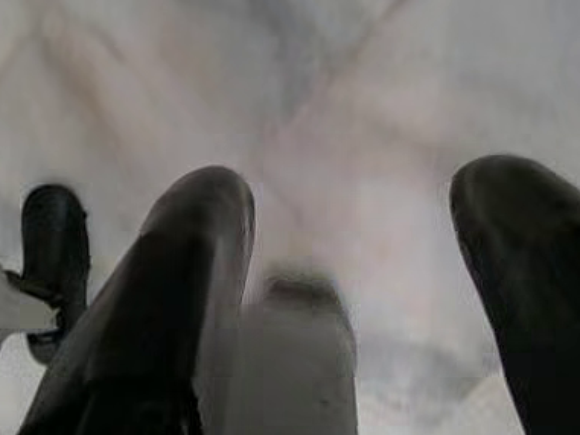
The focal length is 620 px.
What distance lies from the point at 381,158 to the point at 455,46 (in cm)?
13.4

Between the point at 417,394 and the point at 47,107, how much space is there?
0.494 metres

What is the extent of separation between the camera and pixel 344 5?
24.54 inches

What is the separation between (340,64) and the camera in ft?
2.061

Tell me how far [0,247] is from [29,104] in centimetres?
15.9

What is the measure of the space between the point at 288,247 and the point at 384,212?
0.105 meters

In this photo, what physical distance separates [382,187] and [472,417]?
256 millimetres

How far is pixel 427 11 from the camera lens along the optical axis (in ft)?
2.036

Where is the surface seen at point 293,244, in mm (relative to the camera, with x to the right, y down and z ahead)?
(2, 27, 645)

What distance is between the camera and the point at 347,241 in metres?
0.642

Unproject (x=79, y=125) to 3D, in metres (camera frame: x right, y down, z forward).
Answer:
(-0.225, -0.098, 0.649)

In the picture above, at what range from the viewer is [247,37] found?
2.068ft

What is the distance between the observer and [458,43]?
2.041 ft

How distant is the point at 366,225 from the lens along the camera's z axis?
640mm

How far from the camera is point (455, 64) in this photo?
0.624 m

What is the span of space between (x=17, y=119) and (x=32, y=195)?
0.277 ft

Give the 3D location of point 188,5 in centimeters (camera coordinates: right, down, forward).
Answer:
(-10.6, -22.0, 63.1)

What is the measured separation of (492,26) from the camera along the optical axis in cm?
62.0
